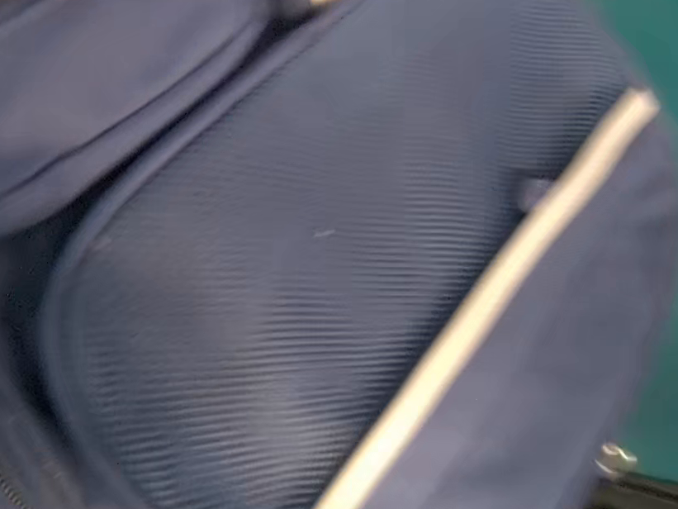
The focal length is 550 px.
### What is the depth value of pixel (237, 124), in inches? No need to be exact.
5 inches.

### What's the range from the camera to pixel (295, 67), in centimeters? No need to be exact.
Around 14 centimeters.

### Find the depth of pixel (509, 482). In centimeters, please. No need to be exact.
It's 17 centimeters away.

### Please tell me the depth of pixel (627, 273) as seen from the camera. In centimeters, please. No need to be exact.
21 centimeters or so.

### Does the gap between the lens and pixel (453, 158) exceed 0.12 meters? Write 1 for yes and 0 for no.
1

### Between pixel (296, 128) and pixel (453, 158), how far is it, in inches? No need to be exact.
Approximately 2 inches.

